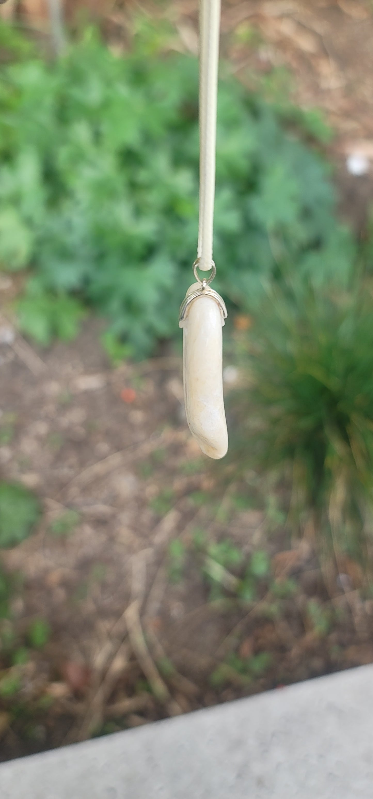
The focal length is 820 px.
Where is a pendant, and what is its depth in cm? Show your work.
Pixel: (204, 367)
Opposite edges: (200, 282), (209, 456)
Size in the image = sqrt((209 - 200)^2 + (456 - 282)^2) = 174 px
True size: about 4.1 cm
Depth = focal length * true size / size in the image = 820 * 4.1 / 174 = 19.3 cm
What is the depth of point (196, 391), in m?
0.19
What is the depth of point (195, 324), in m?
0.19
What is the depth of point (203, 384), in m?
0.19
